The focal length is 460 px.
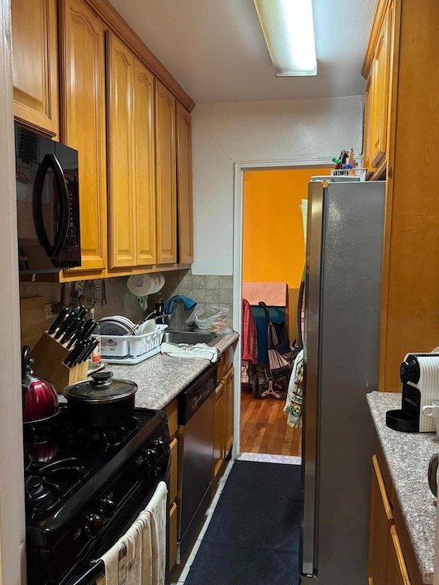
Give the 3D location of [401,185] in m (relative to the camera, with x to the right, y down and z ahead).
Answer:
(0.72, -0.42, 1.82)

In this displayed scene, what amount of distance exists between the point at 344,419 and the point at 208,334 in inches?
52.3

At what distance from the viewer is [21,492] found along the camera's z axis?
726 millimetres

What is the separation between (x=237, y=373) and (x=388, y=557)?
2.13m

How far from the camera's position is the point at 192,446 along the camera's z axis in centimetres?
222

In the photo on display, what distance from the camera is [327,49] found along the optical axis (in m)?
2.41

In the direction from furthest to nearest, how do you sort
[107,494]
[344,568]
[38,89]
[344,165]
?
[344,165] → [344,568] → [38,89] → [107,494]

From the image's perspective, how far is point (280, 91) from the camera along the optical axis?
120 inches

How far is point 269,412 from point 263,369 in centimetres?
62

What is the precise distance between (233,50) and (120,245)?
121cm

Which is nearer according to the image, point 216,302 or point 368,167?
point 368,167

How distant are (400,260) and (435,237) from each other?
0.52 feet

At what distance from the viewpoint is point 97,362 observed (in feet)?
7.21

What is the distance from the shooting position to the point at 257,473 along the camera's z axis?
125 inches

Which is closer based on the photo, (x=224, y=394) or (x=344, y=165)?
(x=344, y=165)

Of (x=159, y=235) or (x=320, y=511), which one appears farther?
(x=159, y=235)

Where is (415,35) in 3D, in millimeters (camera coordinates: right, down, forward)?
(759, -991, 1770)

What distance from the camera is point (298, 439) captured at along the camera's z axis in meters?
3.85

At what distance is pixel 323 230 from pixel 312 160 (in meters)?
1.43

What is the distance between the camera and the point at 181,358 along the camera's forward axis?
2548 millimetres

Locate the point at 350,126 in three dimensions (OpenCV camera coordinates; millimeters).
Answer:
(900, -1143, 3148)

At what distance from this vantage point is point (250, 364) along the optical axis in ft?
16.4

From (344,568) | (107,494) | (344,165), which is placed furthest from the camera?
(344,165)
